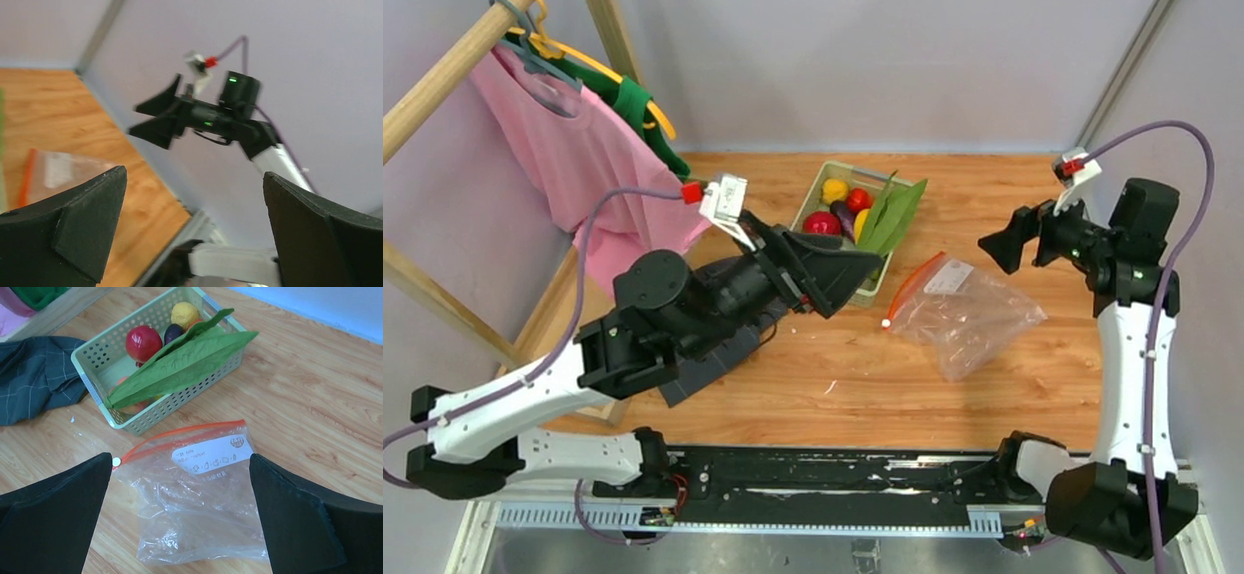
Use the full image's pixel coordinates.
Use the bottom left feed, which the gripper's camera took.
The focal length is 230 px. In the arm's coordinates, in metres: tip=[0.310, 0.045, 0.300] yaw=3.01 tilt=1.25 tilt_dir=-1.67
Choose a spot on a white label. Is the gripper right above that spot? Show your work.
White label: at (209, 454)
Going straight down, the gripper lands at: (202, 497)
Error right in the image ≈ 0.014 m
Error up in the image ≈ 0.068 m
Image right, in the arm's axes = (cos(yaw), sin(yaw)) = (cos(3.01), sin(3.01)) = (-0.991, 0.131)
Image up, in the arm's axes = (-sin(yaw), cos(yaw)) = (-0.131, -0.991)
Move = error right · image right + error up · image up = 0.014 · (-0.991, 0.131) + 0.068 · (-0.131, -0.991) = (-0.023, -0.066) m
New position = tip + move = (0.310, 0.045) + (-0.023, -0.066) = (0.287, -0.021) m
Distance to move = √((-0.023)² + (-0.066)²) = 0.070 m
Lined up (within 0.02 m)? 0.070 ≥ 0.02, so no
